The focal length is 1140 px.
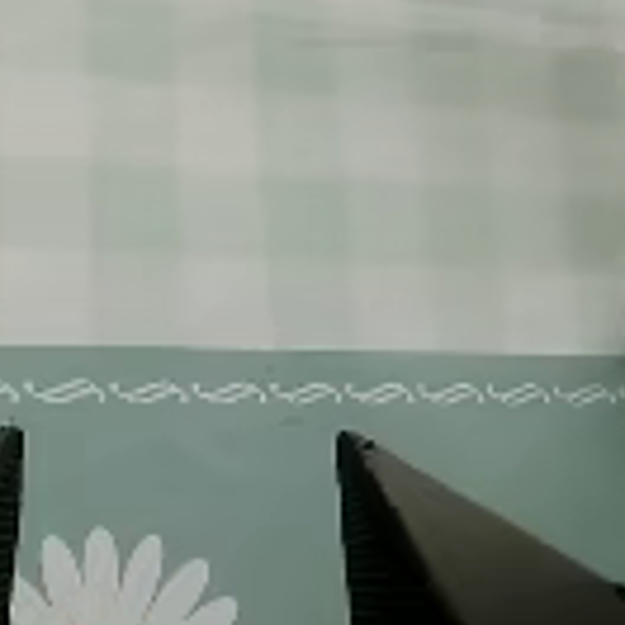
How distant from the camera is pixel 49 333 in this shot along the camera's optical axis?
44.4cm

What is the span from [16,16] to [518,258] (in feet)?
0.82

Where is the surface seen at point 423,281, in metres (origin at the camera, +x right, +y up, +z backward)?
(0.049, 0.014, -0.515)

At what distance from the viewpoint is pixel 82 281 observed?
0.45 metres

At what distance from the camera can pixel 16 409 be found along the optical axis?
16.98 inches

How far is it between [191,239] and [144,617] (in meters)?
0.15

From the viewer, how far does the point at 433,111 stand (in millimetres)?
539

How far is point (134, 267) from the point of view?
464mm

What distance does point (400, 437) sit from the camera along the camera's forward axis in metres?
0.49

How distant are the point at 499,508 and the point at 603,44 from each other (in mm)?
244

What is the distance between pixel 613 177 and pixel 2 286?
0.993ft

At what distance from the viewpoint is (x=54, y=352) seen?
443mm

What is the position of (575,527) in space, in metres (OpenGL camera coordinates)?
(0.115, -0.095, -0.515)

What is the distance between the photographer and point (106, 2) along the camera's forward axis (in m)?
0.49

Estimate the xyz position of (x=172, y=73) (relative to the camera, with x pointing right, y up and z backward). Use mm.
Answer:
(-61, 104, -491)

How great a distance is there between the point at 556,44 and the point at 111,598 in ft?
1.13

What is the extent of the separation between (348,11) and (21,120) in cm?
16.7

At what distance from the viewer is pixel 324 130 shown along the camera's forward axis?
1.686 ft
